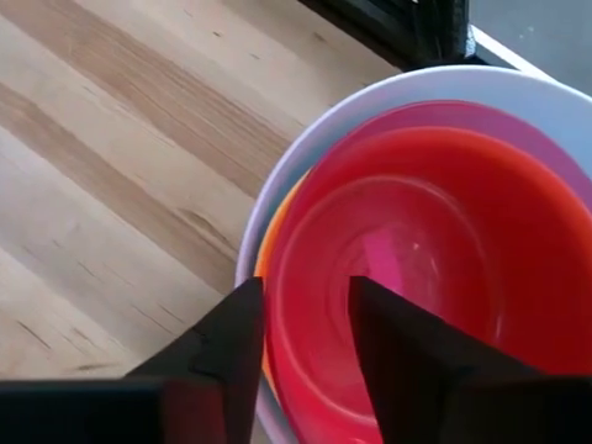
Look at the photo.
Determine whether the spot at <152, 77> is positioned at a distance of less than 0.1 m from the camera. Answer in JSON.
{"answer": false}
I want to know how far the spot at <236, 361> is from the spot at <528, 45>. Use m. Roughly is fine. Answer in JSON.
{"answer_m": 0.23}
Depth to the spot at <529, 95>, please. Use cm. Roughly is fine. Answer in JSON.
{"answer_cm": 15}
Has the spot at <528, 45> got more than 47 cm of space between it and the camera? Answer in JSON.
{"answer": false}
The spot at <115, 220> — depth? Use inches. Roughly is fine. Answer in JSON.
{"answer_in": 7}
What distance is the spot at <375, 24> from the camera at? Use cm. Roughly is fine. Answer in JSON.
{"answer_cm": 20}
